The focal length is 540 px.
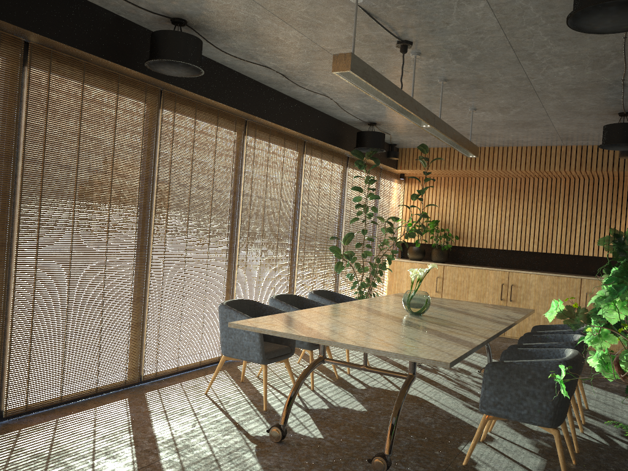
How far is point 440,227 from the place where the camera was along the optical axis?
11.5m

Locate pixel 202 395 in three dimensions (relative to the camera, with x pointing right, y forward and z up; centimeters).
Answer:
(-111, 542, -160)

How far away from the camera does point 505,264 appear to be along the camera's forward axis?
11.0m

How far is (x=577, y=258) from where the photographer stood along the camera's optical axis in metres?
10.3

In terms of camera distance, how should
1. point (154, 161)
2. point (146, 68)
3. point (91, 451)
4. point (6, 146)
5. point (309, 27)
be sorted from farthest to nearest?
point (154, 161) → point (146, 68) → point (309, 27) → point (6, 146) → point (91, 451)

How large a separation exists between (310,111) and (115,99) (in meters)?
3.24

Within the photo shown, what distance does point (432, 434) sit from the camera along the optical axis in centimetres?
481

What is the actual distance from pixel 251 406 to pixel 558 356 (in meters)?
2.77

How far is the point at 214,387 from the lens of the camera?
5741 mm

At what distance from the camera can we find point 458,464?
420cm

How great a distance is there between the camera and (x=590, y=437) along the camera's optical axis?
16.5 feet

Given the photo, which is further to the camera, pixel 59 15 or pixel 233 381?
pixel 233 381

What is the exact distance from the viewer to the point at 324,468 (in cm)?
396

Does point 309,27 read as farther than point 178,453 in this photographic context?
Yes

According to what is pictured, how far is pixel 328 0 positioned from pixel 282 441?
11.5 feet

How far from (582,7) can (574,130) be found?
18.2 feet

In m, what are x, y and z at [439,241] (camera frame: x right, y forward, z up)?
(2.65, 11.47, -0.12)

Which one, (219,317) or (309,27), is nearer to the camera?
(309,27)

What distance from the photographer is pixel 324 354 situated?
478 cm

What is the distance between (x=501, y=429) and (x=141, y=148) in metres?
4.40

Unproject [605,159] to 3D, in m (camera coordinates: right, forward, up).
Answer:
(4.81, 8.98, 1.26)

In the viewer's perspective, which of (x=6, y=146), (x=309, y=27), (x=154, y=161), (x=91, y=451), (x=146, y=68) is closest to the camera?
(x=91, y=451)

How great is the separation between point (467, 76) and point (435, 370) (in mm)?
3757
